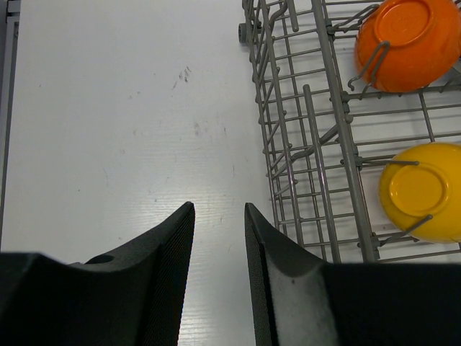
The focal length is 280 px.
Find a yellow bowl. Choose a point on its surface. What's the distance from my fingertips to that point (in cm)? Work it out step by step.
Where the fingertips would meet: at (218, 208), depth ≈ 14.9 cm
Yellow bowl: at (421, 190), depth ≈ 27.1 cm
Ahead = object depth - fingertip depth = 27.1 - 14.9 = 12.2 cm
Right of the fingertips ≈ 19.3 cm
Down from the fingertips ≈ -0.2 cm
Straight-line distance = sqrt(ahead^2 + right^2 + down^2) = sqrt(12.2^2 + 19.3^2 + (-0.2)^2) = 22.8 cm
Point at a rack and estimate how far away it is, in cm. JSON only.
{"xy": [367, 122], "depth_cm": 40.0}
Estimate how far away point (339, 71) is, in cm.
40.7
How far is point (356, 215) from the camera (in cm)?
13.8
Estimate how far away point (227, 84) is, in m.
0.41
